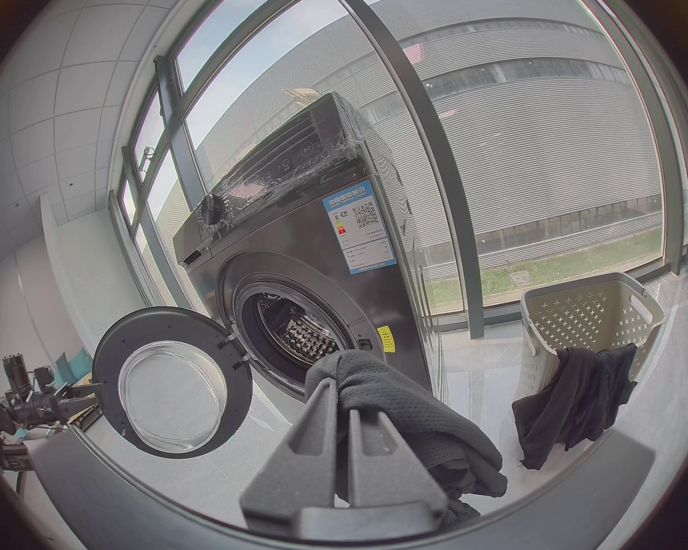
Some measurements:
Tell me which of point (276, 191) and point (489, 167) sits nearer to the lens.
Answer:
Between point (489, 167) and point (276, 191), the nearer to the camera turns out to be point (276, 191).
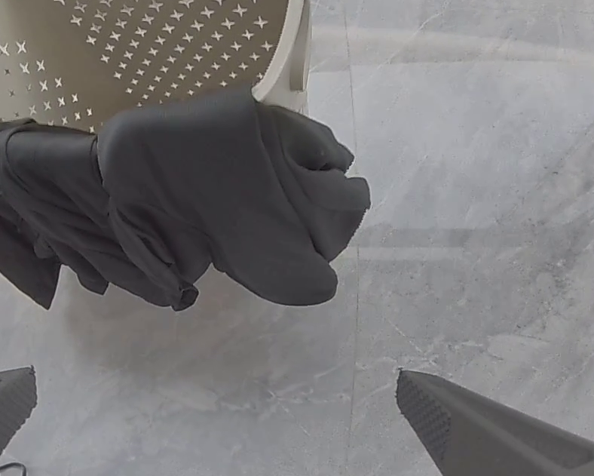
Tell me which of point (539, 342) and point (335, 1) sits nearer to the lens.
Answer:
Between point (335, 1) and point (539, 342), the nearer to the camera turns out to be point (539, 342).
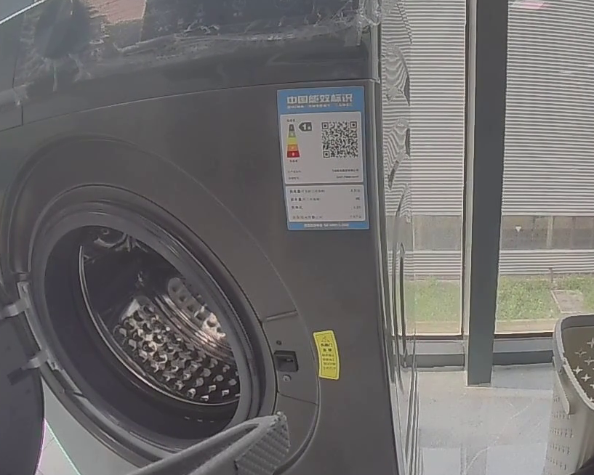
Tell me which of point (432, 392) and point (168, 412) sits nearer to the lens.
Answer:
Between point (168, 412) and point (432, 392), the nearer to the camera turns out to be point (168, 412).
